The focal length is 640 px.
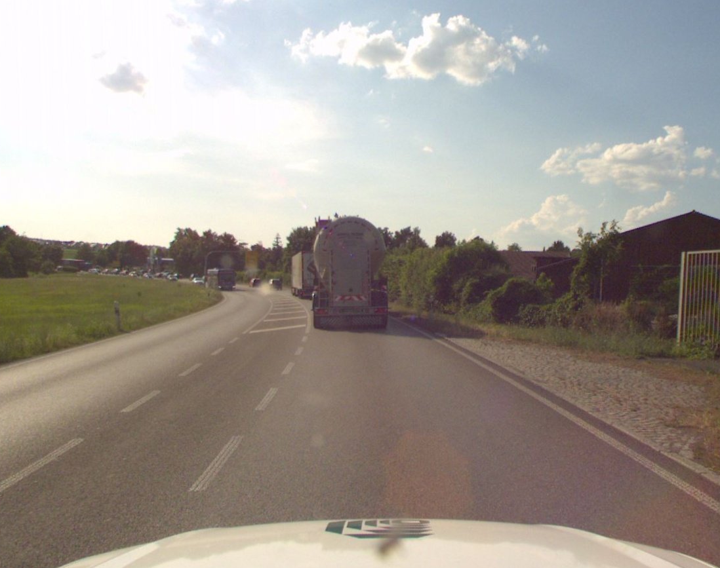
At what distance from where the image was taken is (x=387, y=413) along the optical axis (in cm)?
764

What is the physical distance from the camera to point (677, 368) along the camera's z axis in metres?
12.0

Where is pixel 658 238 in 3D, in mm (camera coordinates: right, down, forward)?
(22168, -3316, 46747)

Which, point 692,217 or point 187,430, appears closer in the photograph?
point 187,430

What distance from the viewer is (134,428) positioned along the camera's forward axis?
6.93 metres

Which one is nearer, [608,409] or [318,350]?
[608,409]

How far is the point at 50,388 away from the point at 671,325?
1486 centimetres

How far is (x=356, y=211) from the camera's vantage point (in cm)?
2133

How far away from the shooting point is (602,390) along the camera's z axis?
9044 millimetres

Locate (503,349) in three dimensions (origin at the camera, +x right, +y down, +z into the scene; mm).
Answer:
(3343, 1495, 14724)

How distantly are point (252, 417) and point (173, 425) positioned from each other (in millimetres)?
856

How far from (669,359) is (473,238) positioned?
17.9 m

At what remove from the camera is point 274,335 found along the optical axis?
742 inches

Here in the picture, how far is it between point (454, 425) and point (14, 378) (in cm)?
804

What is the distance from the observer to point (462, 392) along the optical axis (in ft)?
29.0

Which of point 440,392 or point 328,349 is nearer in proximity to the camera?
point 440,392

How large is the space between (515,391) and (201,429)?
14.5ft

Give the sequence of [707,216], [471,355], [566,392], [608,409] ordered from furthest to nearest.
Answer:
[707,216], [471,355], [566,392], [608,409]

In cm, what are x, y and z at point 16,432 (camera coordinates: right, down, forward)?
(-354, 151, 665)

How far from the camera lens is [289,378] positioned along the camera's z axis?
10.2m

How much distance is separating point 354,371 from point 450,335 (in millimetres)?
7803

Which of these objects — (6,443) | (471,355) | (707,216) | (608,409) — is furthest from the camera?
(707,216)

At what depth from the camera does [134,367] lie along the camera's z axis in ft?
39.5
